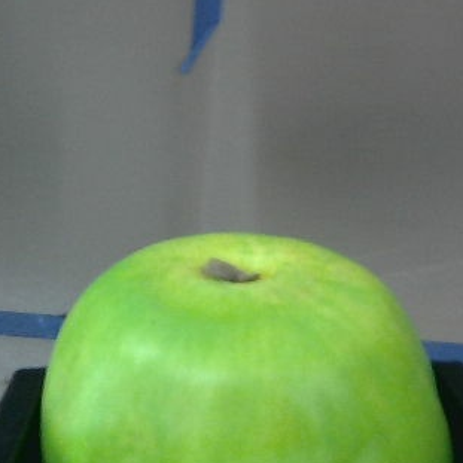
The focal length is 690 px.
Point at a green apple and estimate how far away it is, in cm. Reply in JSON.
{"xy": [227, 362], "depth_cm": 11.9}
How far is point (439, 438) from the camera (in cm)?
12.2
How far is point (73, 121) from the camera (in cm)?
25.0
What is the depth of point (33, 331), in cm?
26.6
